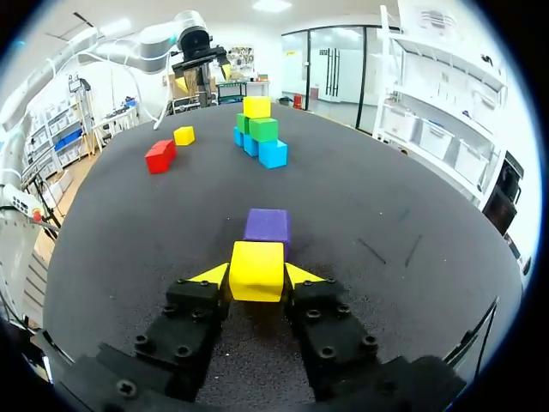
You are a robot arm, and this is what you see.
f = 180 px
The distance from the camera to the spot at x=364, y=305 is 0.097 m.
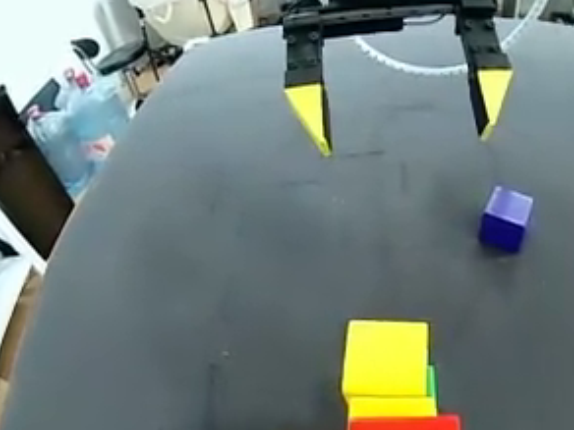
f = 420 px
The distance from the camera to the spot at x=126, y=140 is 0.495 m.
